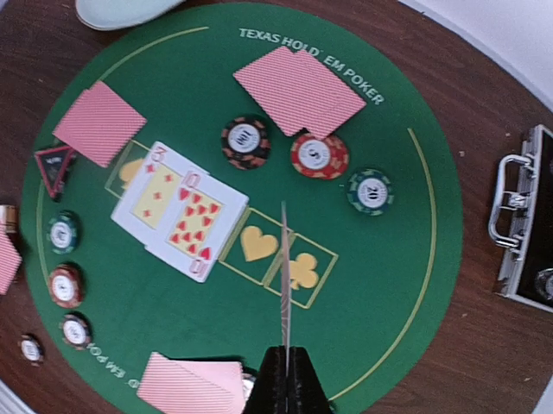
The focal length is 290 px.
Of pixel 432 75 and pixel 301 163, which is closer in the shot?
pixel 301 163

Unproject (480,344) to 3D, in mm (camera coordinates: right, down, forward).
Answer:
(227, 159, 252)

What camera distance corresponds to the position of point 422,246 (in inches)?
10.15

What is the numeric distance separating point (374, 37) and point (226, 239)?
0.871ft

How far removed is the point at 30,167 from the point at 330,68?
0.354m

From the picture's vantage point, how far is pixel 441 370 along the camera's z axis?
0.249 meters

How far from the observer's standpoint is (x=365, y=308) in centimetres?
25.2

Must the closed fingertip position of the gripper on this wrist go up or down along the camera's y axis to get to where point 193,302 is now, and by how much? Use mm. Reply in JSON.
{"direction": "down", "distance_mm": 34}

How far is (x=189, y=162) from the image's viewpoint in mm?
258

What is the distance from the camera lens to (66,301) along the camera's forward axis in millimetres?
229

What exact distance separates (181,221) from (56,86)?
9.55 inches

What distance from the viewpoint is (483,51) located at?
11.27 inches

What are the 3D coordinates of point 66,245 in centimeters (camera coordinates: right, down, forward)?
(-21.4, 4.1, 23.7)

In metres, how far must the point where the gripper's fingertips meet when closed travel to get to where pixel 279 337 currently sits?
0.168

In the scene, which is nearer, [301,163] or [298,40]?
[301,163]

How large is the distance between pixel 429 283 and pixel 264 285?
160 millimetres

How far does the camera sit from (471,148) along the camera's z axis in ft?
0.888

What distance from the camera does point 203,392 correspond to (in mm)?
237

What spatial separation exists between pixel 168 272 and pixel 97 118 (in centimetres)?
17.5

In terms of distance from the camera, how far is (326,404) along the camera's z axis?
60 mm

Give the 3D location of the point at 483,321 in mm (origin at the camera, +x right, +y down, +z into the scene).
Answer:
(226, 130, 254)

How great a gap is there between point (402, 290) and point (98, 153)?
32.3 cm

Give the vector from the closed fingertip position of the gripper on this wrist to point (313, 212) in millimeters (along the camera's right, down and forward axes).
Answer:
(27, -48, 165)

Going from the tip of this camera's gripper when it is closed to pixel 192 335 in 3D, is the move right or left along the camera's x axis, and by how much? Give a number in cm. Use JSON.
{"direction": "left", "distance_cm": 8.3}
